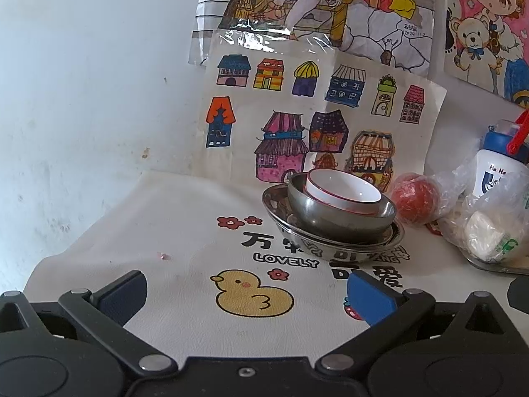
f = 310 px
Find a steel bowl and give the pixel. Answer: (338, 217)
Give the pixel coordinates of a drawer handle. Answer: There isn't a drawer handle in this view.
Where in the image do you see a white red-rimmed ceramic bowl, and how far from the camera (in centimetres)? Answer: (343, 191), 32.3 cm
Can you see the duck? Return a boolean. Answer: true
